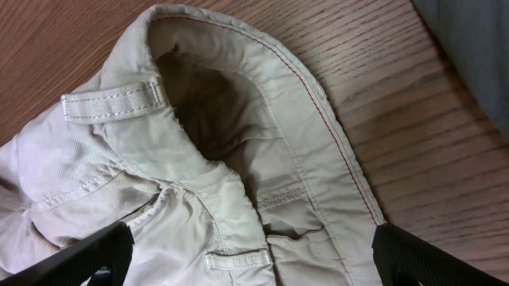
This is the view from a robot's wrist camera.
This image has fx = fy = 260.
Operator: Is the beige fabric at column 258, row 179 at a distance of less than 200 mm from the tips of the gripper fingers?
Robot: Yes.
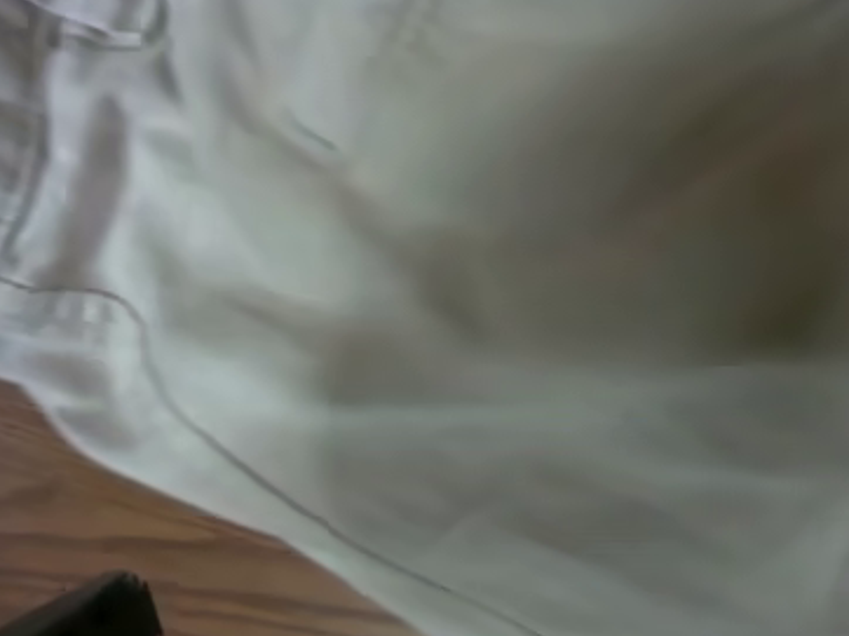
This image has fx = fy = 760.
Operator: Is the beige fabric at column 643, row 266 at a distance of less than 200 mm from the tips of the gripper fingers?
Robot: Yes.
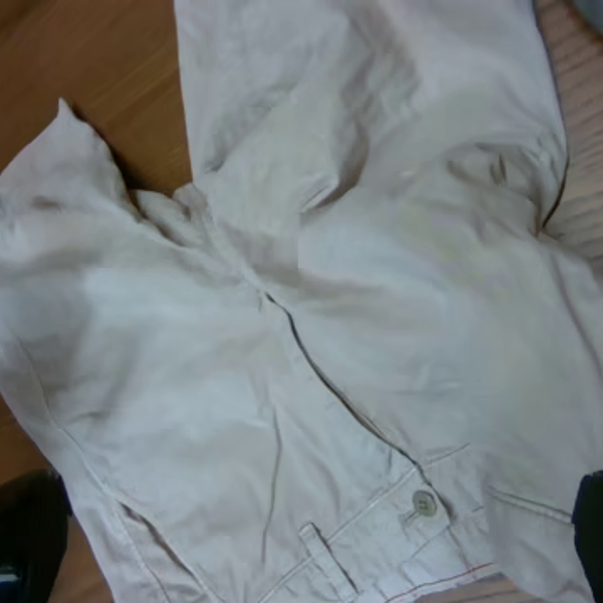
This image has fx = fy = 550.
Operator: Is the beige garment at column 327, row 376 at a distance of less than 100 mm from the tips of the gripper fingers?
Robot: No.
